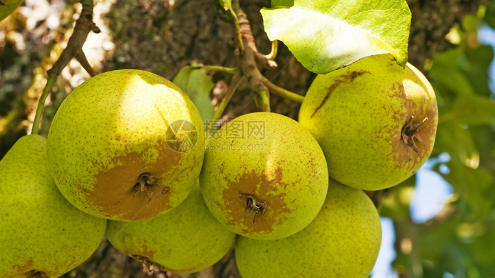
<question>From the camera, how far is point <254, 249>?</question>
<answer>From where the picture was taken, point <254, 249> is about 389 mm away.</answer>
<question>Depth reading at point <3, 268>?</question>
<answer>Looking through the camera, point <3, 268> is about 364 mm away.</answer>
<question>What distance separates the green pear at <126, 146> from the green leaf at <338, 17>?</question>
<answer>The vector from the green pear at <126, 146> to the green leaf at <338, 17> has a length of 117 mm.</answer>
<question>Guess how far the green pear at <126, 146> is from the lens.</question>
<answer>In this image, the depth of the green pear at <126, 146> is roughly 330 mm.</answer>
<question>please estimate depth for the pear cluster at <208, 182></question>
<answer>The distance from the camera to the pear cluster at <208, 182> is 362 mm.</answer>
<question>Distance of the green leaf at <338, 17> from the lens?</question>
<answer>Measured from the camera, the green leaf at <338, 17> is 360 mm away.</answer>
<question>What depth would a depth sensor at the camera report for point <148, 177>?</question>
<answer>Point <148, 177> sits 347 mm from the camera.</answer>
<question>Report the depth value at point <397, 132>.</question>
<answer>In this image, the depth of point <397, 132> is roughly 364 mm.</answer>
